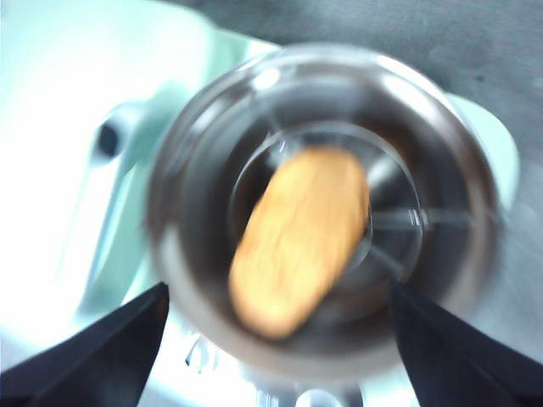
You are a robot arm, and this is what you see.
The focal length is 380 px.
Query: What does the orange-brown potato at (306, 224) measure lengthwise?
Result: roughly 9.7 cm
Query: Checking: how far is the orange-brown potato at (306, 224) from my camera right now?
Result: roughly 17.4 cm
